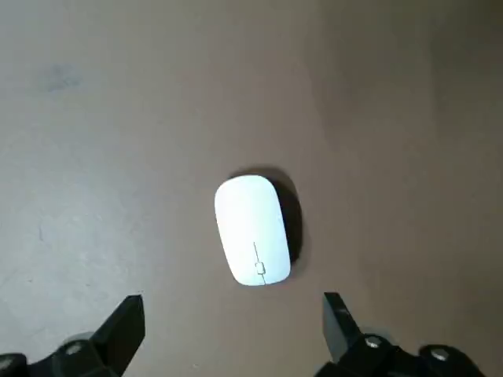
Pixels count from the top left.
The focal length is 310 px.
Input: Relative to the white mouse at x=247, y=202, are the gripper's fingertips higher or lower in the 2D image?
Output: lower
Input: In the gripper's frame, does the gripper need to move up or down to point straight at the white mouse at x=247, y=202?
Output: up
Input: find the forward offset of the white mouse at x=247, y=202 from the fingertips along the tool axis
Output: about 113 millimeters
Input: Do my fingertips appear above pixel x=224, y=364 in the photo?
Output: yes
